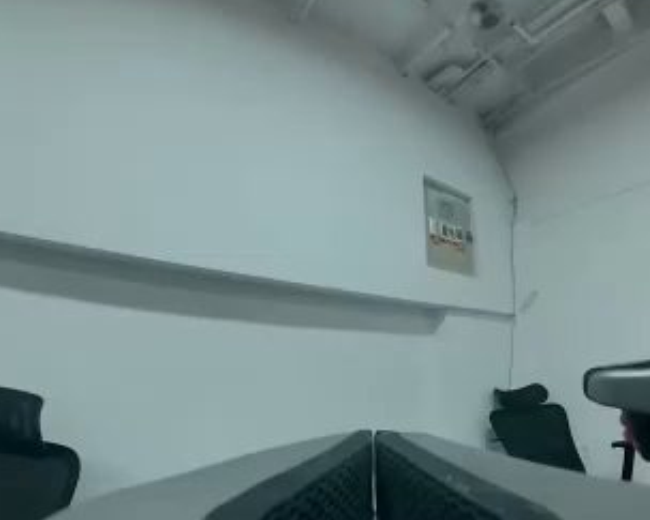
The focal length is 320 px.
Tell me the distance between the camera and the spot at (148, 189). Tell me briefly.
About 107 cm.

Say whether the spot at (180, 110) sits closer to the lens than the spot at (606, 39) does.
Yes.

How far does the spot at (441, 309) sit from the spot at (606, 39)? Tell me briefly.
Looks like 217 cm.

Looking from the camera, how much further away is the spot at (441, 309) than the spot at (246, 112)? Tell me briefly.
Roughly 34 cm.

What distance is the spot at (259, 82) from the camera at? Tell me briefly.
Roughly 136 cm from the viewpoint.

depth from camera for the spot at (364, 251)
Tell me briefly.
Somewhere near 143 cm.

